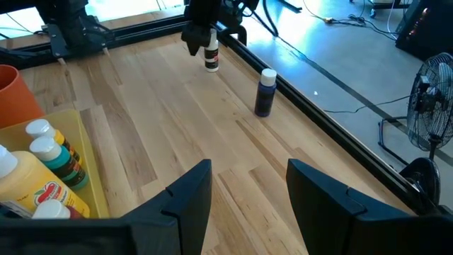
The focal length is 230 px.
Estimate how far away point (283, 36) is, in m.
2.498
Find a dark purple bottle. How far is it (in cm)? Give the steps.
Position in the image: (266, 85)
Opposite edges: (257, 91), (274, 94)
Apparent size = √((274 − 257)² + (94 − 91)²) = 17 px
Real size ≈ 3.2 cm
Depth = focal length × real size ÷ apparent size = 230 × 3.2 ÷ 17 = 43.3 cm
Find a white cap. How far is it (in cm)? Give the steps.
Position in the image: (44, 147)
Opposite edges: (35, 139), (55, 158)
Apparent size = √((55 − 35)² + (158 − 139)²) = 28 px
Real size ≈ 3.4 cm
Depth = focal length × real size ÷ apparent size = 230 × 3.4 ÷ 28 = 27.9 cm
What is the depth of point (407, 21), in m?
2.298
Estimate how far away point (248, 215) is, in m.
0.340
